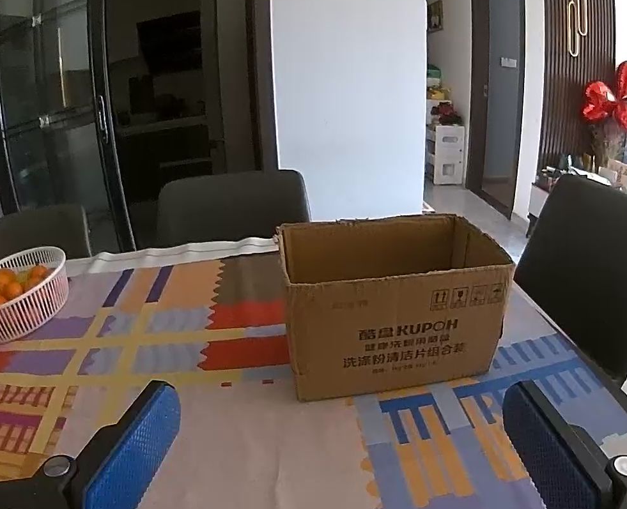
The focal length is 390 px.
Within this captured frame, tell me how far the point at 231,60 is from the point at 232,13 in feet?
0.685

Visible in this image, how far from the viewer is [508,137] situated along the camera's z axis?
317.0cm

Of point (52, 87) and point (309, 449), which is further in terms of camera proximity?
point (52, 87)

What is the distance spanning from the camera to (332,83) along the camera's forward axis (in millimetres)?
1392

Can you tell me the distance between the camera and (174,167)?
3.045 metres

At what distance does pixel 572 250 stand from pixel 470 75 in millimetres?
3020

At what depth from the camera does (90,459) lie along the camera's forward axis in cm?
7.0

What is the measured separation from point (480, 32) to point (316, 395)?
369.4 centimetres

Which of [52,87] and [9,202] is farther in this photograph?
[9,202]

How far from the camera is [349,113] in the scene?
1.447m

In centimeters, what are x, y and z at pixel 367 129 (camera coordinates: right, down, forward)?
(20.7, -49.2, 147.8)

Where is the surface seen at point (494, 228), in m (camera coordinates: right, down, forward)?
(1.330, -0.199, 2.686)

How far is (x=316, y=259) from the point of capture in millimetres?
485

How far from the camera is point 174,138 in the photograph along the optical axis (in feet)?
9.632

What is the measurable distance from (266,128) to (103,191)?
0.824 m

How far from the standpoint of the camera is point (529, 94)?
7.475ft

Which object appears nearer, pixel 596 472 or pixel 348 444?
pixel 596 472

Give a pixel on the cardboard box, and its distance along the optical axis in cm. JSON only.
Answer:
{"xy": [397, 311], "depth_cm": 35.9}

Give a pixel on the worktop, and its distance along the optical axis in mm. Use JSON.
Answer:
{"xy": [281, 469], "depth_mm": 328}
